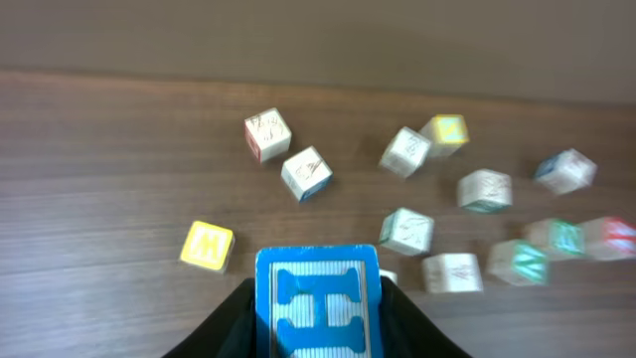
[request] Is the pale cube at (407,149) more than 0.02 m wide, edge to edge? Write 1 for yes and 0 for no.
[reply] 1
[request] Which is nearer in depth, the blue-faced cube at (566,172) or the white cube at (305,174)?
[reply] the white cube
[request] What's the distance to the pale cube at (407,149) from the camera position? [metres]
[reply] around 0.295 m
